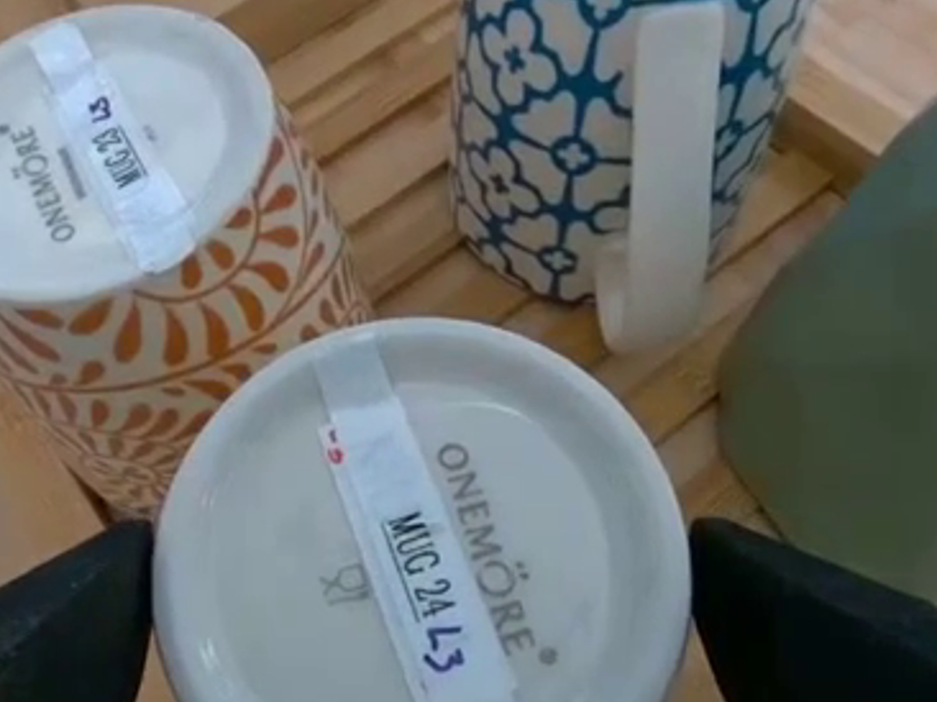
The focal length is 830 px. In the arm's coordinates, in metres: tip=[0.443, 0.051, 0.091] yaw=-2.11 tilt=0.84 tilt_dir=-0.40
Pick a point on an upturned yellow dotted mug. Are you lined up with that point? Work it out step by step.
Upturned yellow dotted mug: pixel (421, 570)
Spot straight below the gripper: (432, 547)
Offset right in the picture ~ -0.001 m
Offset up in the picture ~ -0.005 m
Picture right, in the arm's axes = (cos(yaw), sin(yaw)) = (cos(-2.11), sin(-2.11)) = (-0.513, -0.858)
Picture up, in the arm's axes = (-sin(yaw), cos(yaw)) = (0.858, -0.513)
Move = offset right * picture right + offset up * picture up = -0.001 * (-0.513, -0.858) + (-0.005) * (0.858, -0.513) = (-0.004, 0.003) m
Goal = tip + move = (0.443, 0.051) + (-0.004, 0.003) = (0.439, 0.054) m
Length of the move = sqrt((-0.004)**2 + 0.003**2) = 0.005 m
Lined up (within 0.02 m)? 0.005 < 0.02, so yes
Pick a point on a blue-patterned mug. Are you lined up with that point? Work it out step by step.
Blue-patterned mug: pixel (628, 70)
Spot straight below the gripper: (432, 547)
Offset right in the picture ~ 0.042 m
Offset up in the picture ~ 0.102 m
Picture right, in the arm's axes = (cos(yaw), sin(yaw)) = (cos(-2.11), sin(-2.11)) = (-0.513, -0.858)
Picture up, in the arm's axes = (-sin(yaw), cos(yaw)) = (0.858, -0.513)
Move = offset right * picture right + offset up * picture up = 0.042 * (-0.513, -0.858) + 0.102 * (0.858, -0.513) = (0.066, -0.088) m
Goal = tip + move = (0.443, 0.051) + (0.066, -0.088) = (0.509, -0.037) m
Length of the move = sqrt(0.066**2 + (-0.088)**2) = 0.110 m
Lined up (within 0.02 m)? 0.110 >= 0.02, so no
